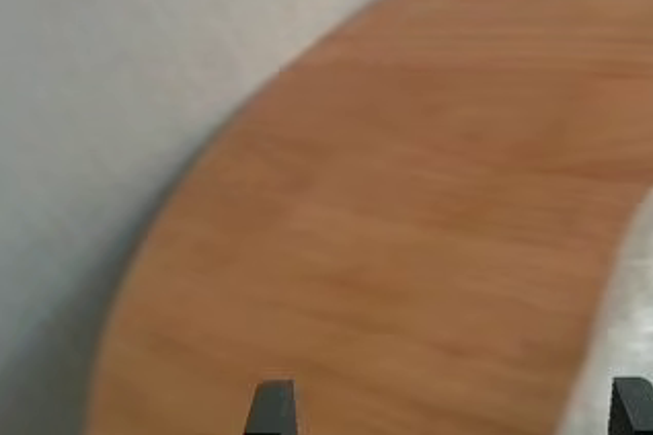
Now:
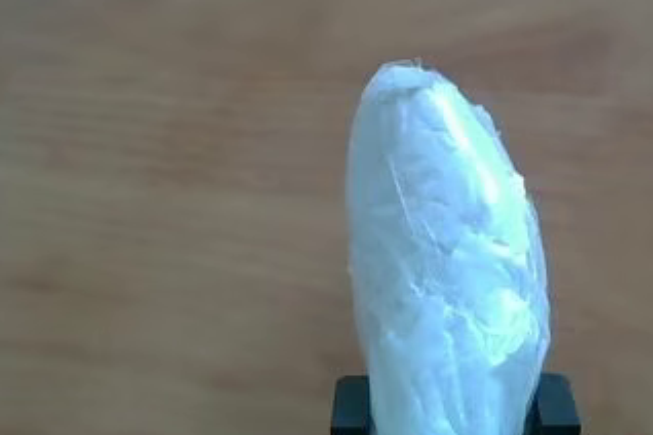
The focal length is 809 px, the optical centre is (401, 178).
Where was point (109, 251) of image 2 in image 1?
[392, 267]
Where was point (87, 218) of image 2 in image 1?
[379, 245]
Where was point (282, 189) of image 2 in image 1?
[514, 240]
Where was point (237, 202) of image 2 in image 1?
[482, 245]
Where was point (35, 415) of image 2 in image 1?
[331, 358]
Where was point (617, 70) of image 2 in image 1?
out of view
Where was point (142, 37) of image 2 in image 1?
[431, 136]
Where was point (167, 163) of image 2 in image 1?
[437, 216]
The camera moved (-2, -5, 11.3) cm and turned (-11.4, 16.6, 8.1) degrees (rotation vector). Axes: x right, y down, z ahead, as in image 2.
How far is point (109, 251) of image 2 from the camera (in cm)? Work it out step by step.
Same point in image 1: (392, 267)
Lens distortion: small
Corrected for the turn = (392, 267) rotated by (11.4, -16.6, -8.1) degrees = (152, 123)
Parallax in y = 123 - 251 = -128 px
Pixels from centre = 123 - 178 = -55 px
Depth = (focal length * move down - pixels from centre * move ahead) / parallax = (809 * (-5) - (-55) * 11.3) / (-128) = (-4045 - (-621.5)) / (-128) = -3423.5 / (-128) = 26.7 cm
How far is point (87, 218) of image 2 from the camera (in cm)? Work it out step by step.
Same point in image 1: (379, 245)
Lens distortion: small
Corrected for the turn = (379, 245) rotated by (11.4, -16.6, -8.1) degrees = (134, 102)
Parallax in y = 102 - 218 = -116 px
Pixels from centre = 102 - 178 = -76 px
Depth = (focal length * move down - pixels from centre * move ahead) / parallax = (809 * (-5) - (-76) * 11.3) / (-116) = (-4045 - (-858.8)) / (-116) = -3186.2 / (-116) = 27.5 cm
